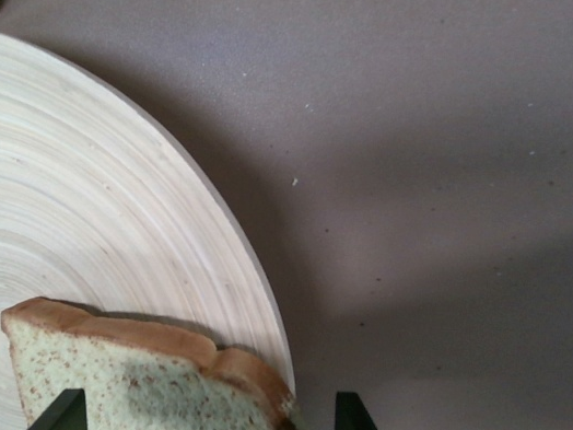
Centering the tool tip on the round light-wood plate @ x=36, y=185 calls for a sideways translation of 3 inches to the left.
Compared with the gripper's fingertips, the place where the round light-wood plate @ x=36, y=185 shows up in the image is higher.
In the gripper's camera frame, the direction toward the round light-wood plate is up.
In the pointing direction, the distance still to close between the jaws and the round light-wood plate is 1 inch.
